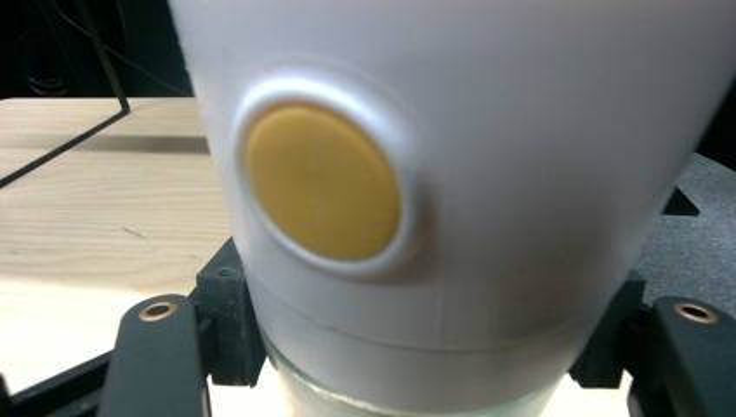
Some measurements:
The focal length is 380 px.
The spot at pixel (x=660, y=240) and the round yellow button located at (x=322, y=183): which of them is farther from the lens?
spot at pixel (x=660, y=240)
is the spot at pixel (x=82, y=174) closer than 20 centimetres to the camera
no
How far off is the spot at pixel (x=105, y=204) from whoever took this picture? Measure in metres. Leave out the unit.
0.321
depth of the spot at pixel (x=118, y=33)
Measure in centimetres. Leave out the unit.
149.0
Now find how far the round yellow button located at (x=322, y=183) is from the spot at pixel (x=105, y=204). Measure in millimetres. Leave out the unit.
352
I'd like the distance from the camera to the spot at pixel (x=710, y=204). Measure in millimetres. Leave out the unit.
1120
